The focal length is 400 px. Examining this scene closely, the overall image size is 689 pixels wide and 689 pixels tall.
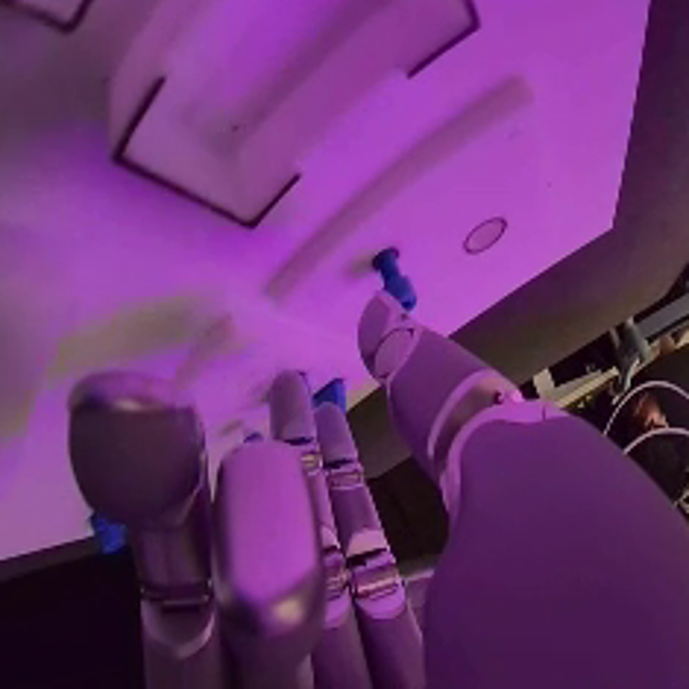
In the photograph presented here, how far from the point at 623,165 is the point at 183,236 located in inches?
8.28

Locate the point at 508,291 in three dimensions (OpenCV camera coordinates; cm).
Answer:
(11.2, -3.3, 26.1)

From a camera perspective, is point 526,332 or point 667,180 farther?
point 526,332

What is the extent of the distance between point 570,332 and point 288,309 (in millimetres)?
412

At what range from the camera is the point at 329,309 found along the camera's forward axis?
18.4 centimetres

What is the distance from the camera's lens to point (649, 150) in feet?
0.572

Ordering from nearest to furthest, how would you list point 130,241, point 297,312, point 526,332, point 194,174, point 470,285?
1. point 194,174
2. point 130,241
3. point 297,312
4. point 470,285
5. point 526,332

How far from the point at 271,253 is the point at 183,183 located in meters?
0.061

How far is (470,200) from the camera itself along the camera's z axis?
6.18 inches

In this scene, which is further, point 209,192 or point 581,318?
point 581,318

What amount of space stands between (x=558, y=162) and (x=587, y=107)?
0.028 meters

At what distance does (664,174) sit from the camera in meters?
0.197

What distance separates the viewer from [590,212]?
0.689 ft

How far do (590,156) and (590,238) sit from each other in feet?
0.318

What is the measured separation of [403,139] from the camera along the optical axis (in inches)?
4.92

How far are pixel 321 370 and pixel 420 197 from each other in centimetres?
11.0

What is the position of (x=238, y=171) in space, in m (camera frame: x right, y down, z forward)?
(-0.025, -0.033, 0.092)

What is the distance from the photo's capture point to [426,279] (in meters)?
0.198

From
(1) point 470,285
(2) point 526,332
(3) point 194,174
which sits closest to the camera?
(3) point 194,174

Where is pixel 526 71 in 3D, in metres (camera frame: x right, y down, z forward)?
(0.053, -0.076, 0.114)

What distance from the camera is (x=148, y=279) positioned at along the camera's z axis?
128mm

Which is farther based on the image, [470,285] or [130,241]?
[470,285]

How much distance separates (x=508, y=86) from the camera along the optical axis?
117 millimetres
